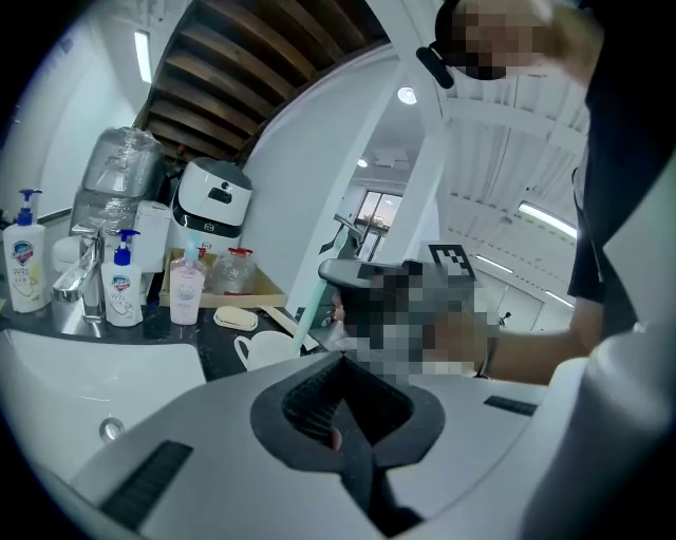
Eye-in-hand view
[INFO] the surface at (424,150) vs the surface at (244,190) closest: The surface at (244,190).
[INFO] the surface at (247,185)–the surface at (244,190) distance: 2.4 inches.
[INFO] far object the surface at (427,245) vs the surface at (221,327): The surface at (221,327).
